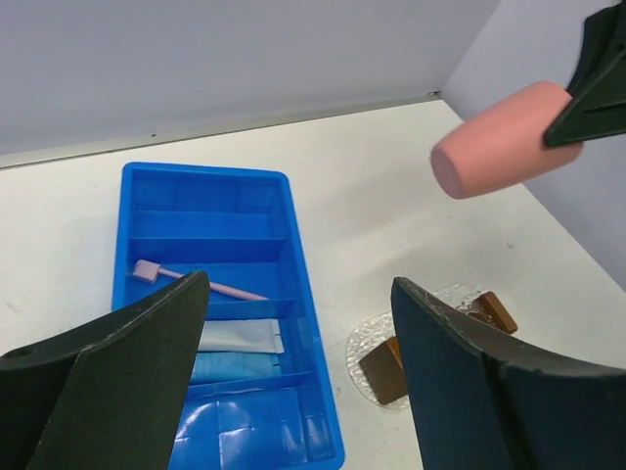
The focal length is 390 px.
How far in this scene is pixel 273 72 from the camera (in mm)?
640

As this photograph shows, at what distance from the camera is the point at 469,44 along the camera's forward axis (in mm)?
870

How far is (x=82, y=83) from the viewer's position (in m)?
0.488

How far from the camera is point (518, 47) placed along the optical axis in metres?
0.796

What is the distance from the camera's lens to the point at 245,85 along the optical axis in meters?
0.630

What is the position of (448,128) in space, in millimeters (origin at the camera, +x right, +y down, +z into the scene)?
(310, -249, 865)

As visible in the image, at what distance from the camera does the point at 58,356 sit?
69mm

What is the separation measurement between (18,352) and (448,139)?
1.076ft

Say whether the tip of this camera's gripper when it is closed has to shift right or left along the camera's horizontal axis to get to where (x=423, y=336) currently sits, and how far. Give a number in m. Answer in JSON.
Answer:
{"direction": "right", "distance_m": 0.036}

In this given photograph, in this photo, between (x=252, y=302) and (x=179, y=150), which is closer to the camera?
(x=252, y=302)

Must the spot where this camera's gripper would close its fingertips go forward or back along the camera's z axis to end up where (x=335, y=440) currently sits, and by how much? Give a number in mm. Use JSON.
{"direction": "forward", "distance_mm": 197}

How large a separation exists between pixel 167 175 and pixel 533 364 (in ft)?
1.482

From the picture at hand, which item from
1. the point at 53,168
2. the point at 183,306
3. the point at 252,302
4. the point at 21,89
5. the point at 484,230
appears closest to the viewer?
the point at 183,306

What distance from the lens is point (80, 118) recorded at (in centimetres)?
52.7

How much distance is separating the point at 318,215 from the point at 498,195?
415 mm

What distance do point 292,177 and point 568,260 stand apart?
55.5cm

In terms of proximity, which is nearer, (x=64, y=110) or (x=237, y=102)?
(x=64, y=110)

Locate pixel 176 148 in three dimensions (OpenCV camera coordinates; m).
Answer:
(-0.206, -0.140, 0.589)

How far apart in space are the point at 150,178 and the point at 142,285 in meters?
0.126

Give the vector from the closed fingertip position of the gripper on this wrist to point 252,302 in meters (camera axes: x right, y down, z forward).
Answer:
(-0.059, 0.052, 0.277)

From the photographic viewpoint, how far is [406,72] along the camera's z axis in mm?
836

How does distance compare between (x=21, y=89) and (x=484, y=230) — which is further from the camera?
(x=484, y=230)

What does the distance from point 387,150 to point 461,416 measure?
713mm

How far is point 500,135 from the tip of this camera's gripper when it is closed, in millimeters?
246

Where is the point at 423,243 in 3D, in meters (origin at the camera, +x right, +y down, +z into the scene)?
(0.186, 0.006, 0.639)

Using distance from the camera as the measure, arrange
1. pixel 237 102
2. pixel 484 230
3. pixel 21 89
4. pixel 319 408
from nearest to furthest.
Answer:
1. pixel 319 408
2. pixel 21 89
3. pixel 237 102
4. pixel 484 230

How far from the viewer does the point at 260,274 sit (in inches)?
19.81
